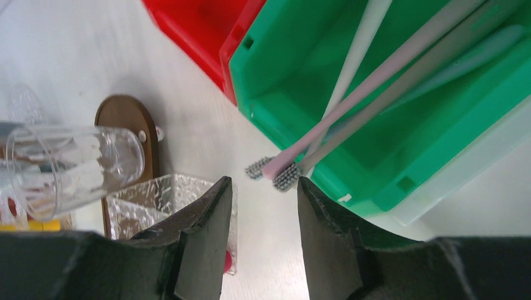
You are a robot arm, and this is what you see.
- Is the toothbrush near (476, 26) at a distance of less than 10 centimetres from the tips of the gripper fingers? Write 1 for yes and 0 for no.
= 0
